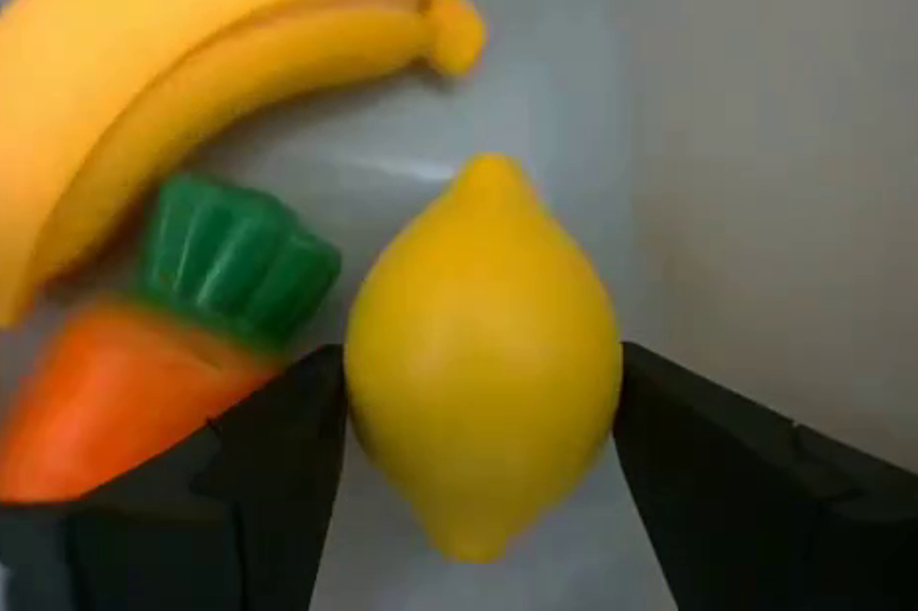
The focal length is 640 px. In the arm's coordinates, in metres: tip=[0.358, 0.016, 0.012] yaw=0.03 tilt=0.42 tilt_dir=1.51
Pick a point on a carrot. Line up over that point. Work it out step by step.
Carrot: pixel (118, 393)
Going straight down, the gripper lands at: (476, 369)
Error right in the picture: about -0.052 m
Error up in the picture: about 0.000 m
Picture right, in the arm's axes = (cos(yaw), sin(yaw)) = (cos(0.03), sin(0.03)) = (1.000, 0.030)
Picture up, in the arm's axes = (-sin(yaw), cos(yaw)) = (-0.030, 1.000)
Move = error right * picture right + error up * picture up = -0.052 * (1.000, 0.030) + 0.000 * (-0.030, 1.000) = (-0.052, -0.002) m
Goal = tip + move = (0.358, 0.016) + (-0.052, -0.002) = (0.306, 0.014) m
Distance to move = sqrt((-0.052)^2 + (-0.002)^2) = 0.052 m
Lined up already (within 0.02 m)? 0.052 >= 0.02, so no
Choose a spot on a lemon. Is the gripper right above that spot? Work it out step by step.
Lemon: pixel (484, 376)
Going straight down, the gripper lands at: (476, 369)
Error right in the picture: about -0.003 m
Error up in the picture: about 0.003 m
Picture right, in the arm's axes = (cos(yaw), sin(yaw)) = (cos(0.03), sin(0.03)) = (1.000, 0.030)
Picture up, in the arm's axes = (-sin(yaw), cos(yaw)) = (-0.030, 1.000)
Move = error right * picture right + error up * picture up = -0.003 * (1.000, 0.030) + 0.003 * (-0.030, 1.000) = (-0.003, 0.003) m
Goal = tip + move = (0.358, 0.016) + (-0.003, 0.003) = (0.355, 0.019) m
Distance to move = sqrt((-0.003)^2 + 0.003^2) = 0.004 m
Lined up (within 0.02 m)? 0.004 < 0.02, so yes
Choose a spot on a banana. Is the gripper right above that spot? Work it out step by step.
Banana: pixel (156, 50)
Going straight down, the gripper lands at: (476, 369)
Error right in the picture: about -0.048 m
Error up in the picture: about 0.047 m
Picture right, in the arm's axes = (cos(yaw), sin(yaw)) = (cos(0.03), sin(0.03)) = (1.000, 0.030)
Picture up, in the arm's axes = (-sin(yaw), cos(yaw)) = (-0.030, 1.000)
Move = error right * picture right + error up * picture up = -0.048 * (1.000, 0.030) + 0.047 * (-0.030, 1.000) = (-0.049, 0.046) m
Goal = tip + move = (0.358, 0.016) + (-0.049, 0.046) = (0.309, 0.062) m
Distance to move = sqrt((-0.049)^2 + 0.046^2) = 0.067 m
Lined up (within 0.02 m)? 0.067 >= 0.02, so no
